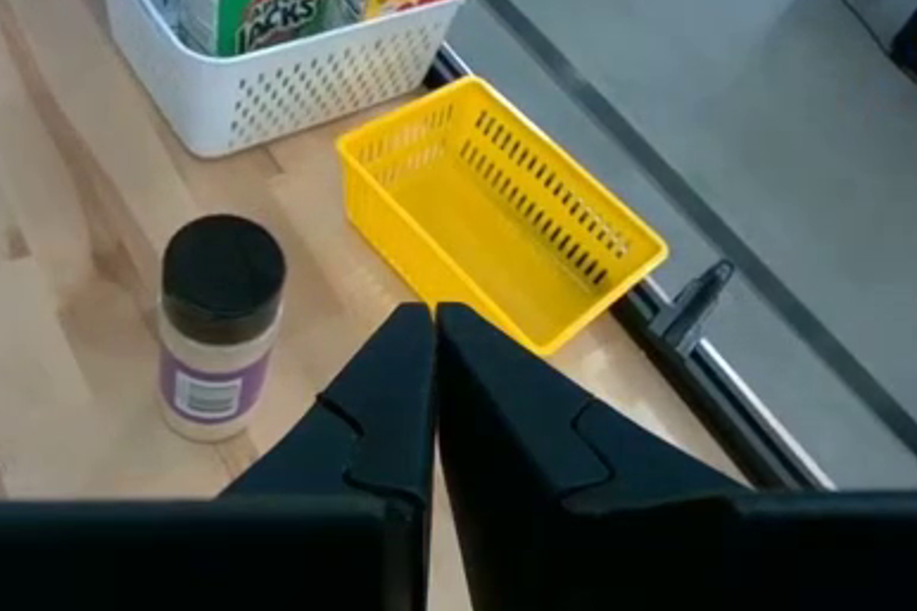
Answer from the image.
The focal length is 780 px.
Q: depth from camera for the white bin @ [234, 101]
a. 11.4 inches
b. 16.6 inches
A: b. 16.6 inches
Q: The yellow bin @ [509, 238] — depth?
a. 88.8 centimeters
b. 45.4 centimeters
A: b. 45.4 centimeters
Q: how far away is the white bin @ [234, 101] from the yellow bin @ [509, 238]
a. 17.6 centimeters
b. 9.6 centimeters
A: a. 17.6 centimeters
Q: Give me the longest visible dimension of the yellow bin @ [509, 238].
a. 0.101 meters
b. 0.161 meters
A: b. 0.161 meters
